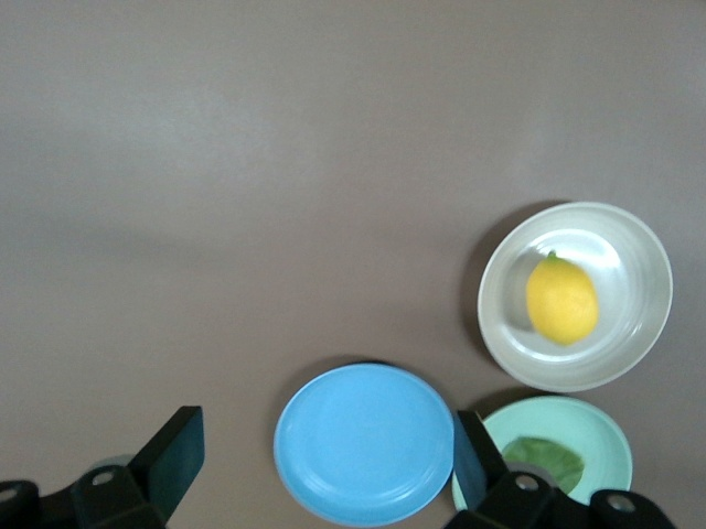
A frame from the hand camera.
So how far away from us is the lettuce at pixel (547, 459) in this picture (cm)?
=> Its depth is about 48.1 cm.
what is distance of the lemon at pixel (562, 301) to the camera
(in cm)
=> 39.7 cm from the camera.
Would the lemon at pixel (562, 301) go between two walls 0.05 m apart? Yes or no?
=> no
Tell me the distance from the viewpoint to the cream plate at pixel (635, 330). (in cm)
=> 44.6 cm from the camera.
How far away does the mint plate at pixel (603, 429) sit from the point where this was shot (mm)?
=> Somewhere near 467 mm.
